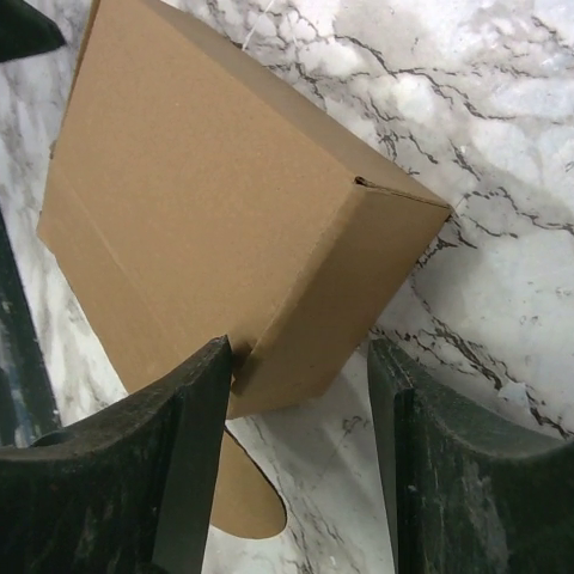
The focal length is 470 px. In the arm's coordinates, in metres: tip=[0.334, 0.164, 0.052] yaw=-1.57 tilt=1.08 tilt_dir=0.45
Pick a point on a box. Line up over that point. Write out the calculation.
Box: at (214, 208)
Where the gripper would land: (300, 346)
Offset right in the image ≈ -0.021 m
Offset up in the image ≈ 0.044 m
Image right, in the arm's axes = (cos(yaw), sin(yaw)) = (cos(-1.57), sin(-1.57)) = (0.001, -1.000)
Image up, in the arm's axes = (-sin(yaw), cos(yaw)) = (1.000, 0.001)
Move = offset right × image right + offset up × image up = -0.021 × (0.001, -1.000) + 0.044 × (1.000, 0.001) = (0.044, 0.021) m
Target = tip + move = (0.334, 0.164) + (0.044, 0.021) = (0.378, 0.185) m
Distance to move = √(0.044² + 0.021²) = 0.049 m
Lined up before moving (within 0.02 m)? 0.049 ≥ 0.02, so no
